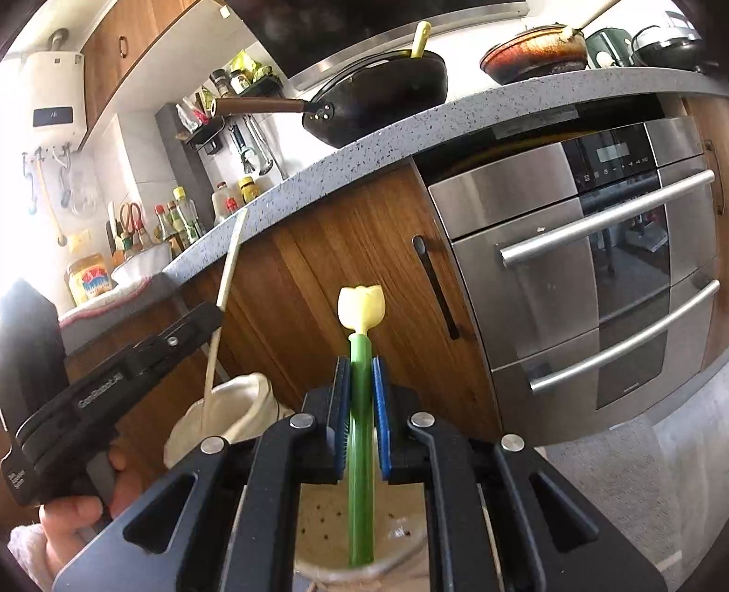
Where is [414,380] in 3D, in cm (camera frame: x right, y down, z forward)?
(7.9, 13.2, 43.1)

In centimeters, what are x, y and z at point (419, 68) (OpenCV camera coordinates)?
(10.5, -42.3, 40.3)

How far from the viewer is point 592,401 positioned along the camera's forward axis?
1.274 feet

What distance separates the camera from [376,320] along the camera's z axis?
0.14 metres

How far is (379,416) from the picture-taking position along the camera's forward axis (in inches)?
3.34

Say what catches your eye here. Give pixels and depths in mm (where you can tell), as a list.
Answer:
- cream holder (316, 517)
- green utensil (361, 437): 100 mm
- chopstick (229, 268)

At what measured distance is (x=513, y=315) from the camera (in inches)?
14.32

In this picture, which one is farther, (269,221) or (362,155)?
(269,221)

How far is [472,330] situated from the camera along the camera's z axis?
0.38 metres

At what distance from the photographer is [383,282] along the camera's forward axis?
1.253 feet

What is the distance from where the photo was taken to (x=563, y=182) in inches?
11.20

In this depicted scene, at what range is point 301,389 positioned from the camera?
1.594ft

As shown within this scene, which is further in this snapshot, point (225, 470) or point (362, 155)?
point (362, 155)

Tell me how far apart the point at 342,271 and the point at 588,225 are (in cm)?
32.9

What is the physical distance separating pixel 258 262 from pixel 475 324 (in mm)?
328

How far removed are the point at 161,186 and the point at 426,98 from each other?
36.31 inches

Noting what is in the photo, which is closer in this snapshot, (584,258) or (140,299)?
(584,258)

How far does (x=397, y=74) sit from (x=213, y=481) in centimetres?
57.2
